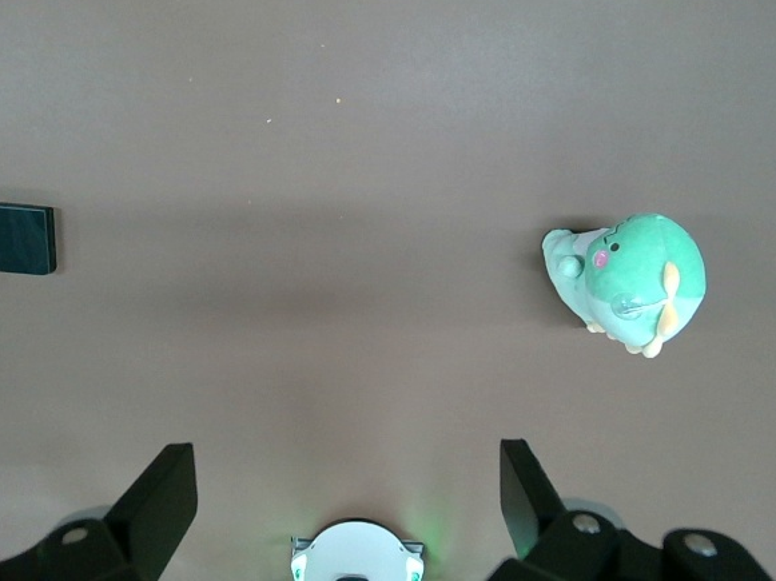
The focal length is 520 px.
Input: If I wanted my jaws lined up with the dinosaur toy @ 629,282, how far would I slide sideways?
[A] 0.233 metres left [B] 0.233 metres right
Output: [B] 0.233 metres right
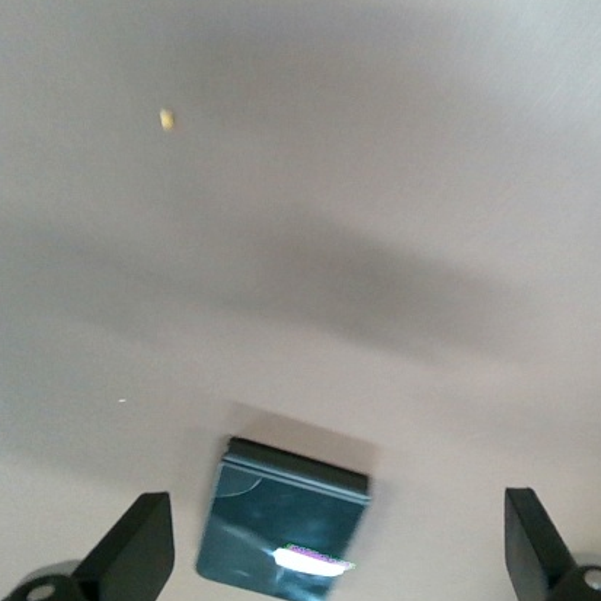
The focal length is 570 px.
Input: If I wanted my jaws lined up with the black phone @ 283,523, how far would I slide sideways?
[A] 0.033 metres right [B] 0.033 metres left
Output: [B] 0.033 metres left
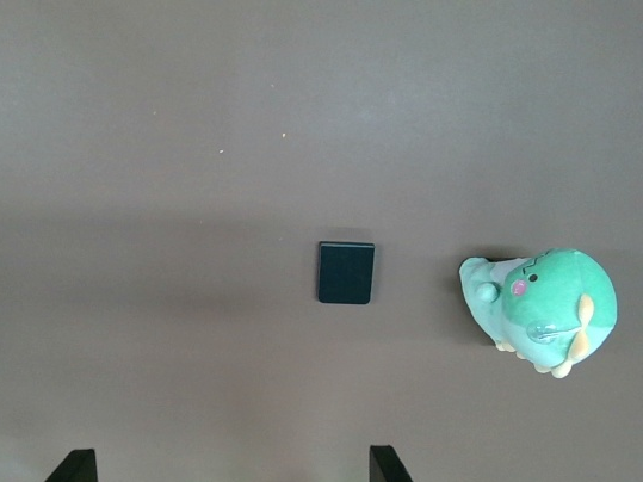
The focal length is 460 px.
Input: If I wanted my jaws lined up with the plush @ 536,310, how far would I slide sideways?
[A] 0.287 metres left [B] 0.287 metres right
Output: [B] 0.287 metres right
